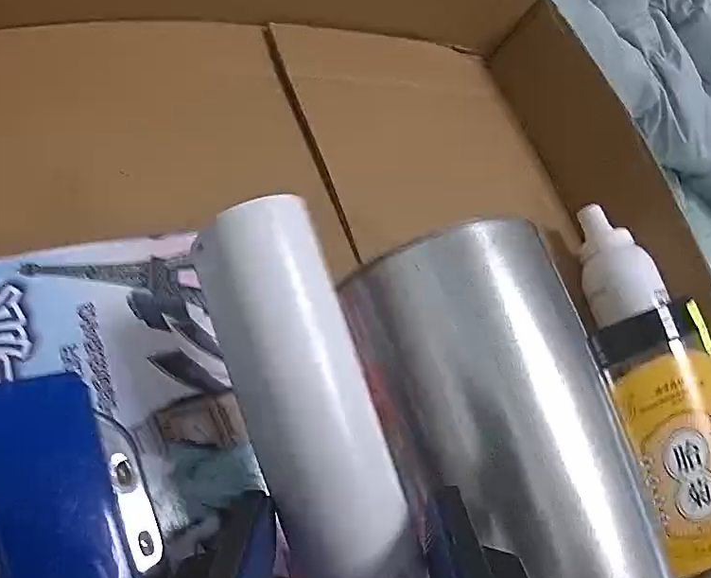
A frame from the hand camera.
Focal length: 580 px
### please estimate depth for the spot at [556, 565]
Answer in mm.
160 mm from the camera.

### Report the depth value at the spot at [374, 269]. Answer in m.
0.192 m from the camera.

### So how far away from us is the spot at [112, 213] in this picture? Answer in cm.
That's 23.4 cm.

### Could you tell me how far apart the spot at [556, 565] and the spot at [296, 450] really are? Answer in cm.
Around 10.6 cm, point to point.

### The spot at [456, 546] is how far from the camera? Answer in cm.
Roughly 9.3 cm from the viewpoint.

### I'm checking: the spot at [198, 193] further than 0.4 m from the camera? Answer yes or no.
No.

